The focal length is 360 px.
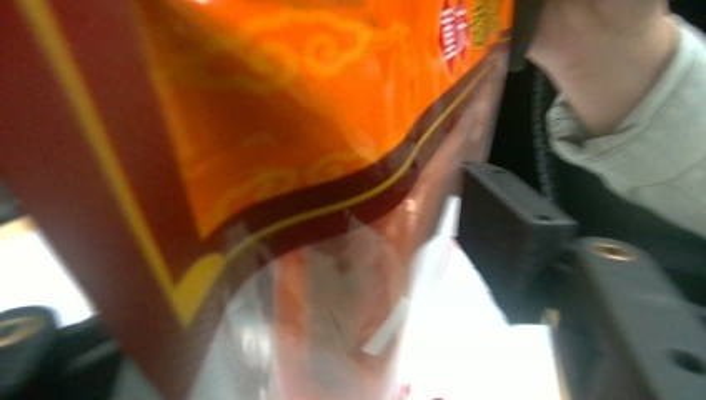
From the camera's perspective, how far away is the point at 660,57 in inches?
8.85

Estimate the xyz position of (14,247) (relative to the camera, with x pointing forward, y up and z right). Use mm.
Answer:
(356, -47, -336)

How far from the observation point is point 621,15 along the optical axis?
0.210m

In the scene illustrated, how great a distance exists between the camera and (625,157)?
258 millimetres

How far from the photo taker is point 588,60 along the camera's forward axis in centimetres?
22.9

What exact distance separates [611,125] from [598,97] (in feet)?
0.082

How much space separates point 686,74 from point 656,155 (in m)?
0.054

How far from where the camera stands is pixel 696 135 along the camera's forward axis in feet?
0.775

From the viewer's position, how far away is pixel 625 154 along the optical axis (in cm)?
25.7

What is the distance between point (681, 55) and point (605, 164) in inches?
3.09

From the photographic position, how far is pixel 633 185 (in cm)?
27.3

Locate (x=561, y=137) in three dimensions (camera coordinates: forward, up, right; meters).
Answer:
(0.276, 0.048, 0.161)

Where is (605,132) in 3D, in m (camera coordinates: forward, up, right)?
(0.259, 0.049, 0.182)

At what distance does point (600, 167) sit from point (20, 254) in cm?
52.1

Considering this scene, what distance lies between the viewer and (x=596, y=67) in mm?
232

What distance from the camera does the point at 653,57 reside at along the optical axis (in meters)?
0.225
